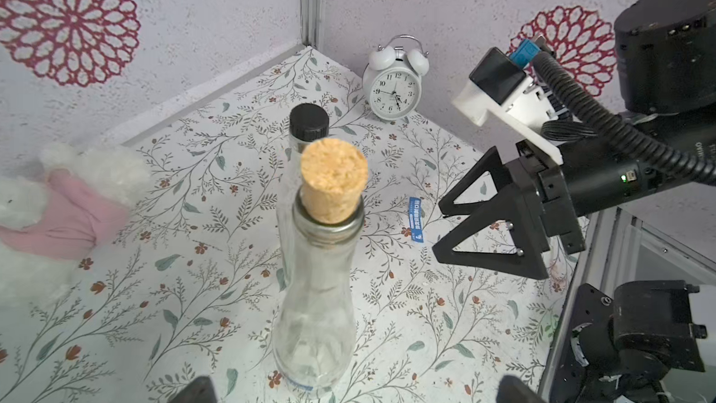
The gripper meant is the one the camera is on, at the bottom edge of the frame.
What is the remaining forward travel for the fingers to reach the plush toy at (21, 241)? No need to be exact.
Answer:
roughly 0.20 meters
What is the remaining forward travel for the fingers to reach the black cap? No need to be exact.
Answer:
roughly 0.16 meters
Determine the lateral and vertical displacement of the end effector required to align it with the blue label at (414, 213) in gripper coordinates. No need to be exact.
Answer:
0.09 meters right, 0.14 meters down
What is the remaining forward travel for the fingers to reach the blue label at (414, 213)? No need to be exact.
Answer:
roughly 0.40 meters
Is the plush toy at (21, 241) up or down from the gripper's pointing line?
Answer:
down
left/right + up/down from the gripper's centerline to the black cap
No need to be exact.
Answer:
0.04 meters left, 0.05 meters up
